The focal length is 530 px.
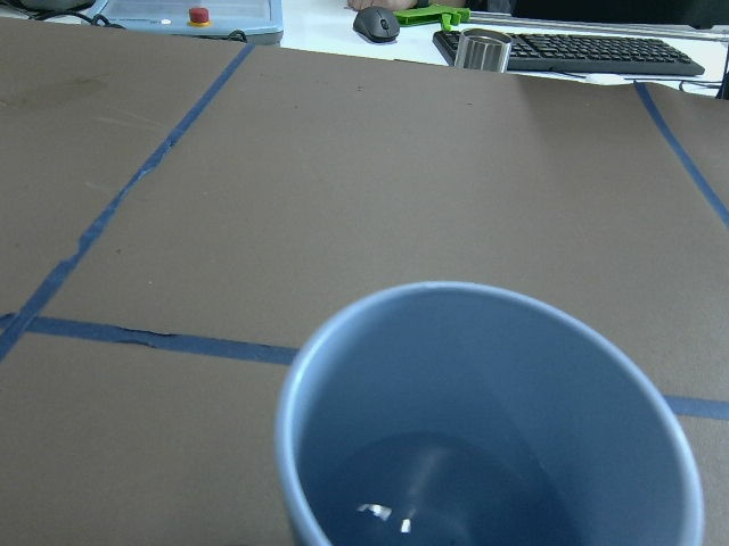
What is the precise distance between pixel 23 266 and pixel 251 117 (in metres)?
0.212

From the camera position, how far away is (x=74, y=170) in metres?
0.348

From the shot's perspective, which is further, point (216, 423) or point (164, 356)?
point (164, 356)

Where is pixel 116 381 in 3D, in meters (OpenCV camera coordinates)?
(-0.107, 0.048, 0.227)

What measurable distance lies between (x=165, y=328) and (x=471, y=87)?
38.4 cm

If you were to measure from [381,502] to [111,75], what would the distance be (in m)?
0.440

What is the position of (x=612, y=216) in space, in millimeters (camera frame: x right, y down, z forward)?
(167, -37, 357)

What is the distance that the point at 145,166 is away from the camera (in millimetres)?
359

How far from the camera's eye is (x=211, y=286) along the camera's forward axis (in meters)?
0.276

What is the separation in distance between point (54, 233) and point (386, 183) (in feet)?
0.678

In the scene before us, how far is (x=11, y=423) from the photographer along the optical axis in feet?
0.681

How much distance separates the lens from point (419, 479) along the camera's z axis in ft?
0.649

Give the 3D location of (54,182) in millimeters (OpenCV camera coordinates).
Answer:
(-199, -57, 336)

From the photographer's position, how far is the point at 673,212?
368mm

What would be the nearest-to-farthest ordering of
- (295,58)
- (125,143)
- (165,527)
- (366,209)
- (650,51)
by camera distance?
(165,527)
(366,209)
(125,143)
(295,58)
(650,51)

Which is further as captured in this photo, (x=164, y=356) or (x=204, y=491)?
(x=164, y=356)

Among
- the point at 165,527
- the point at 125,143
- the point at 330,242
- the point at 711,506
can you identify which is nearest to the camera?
the point at 165,527

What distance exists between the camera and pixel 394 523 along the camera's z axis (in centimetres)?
18.9

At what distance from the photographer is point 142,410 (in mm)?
217

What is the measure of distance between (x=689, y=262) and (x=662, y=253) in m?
0.016

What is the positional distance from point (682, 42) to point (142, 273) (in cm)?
110.3

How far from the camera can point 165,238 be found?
0.303 m

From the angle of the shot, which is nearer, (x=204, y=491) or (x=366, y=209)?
(x=204, y=491)
